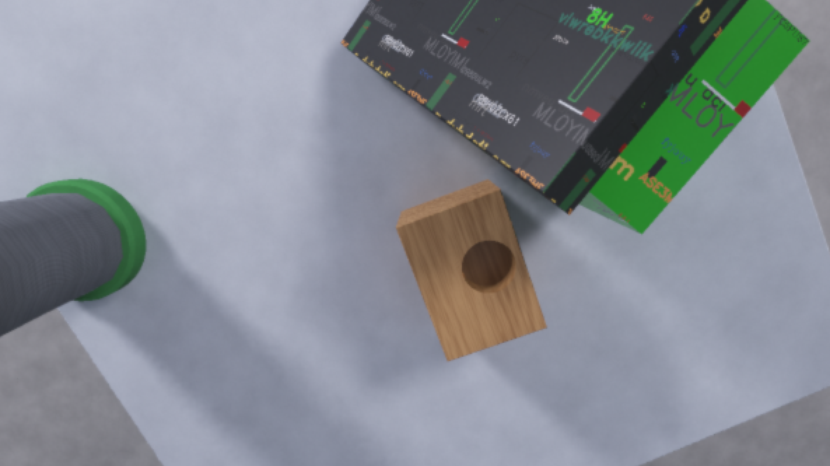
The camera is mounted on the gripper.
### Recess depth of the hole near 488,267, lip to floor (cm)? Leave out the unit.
1.9

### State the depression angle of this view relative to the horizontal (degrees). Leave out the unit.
80

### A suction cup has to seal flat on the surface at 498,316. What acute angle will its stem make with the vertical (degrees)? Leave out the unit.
0

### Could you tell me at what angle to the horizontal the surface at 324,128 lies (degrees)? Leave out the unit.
0

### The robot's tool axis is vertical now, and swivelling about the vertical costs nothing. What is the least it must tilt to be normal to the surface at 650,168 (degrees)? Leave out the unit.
0

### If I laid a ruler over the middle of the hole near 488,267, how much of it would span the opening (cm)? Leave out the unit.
3.4

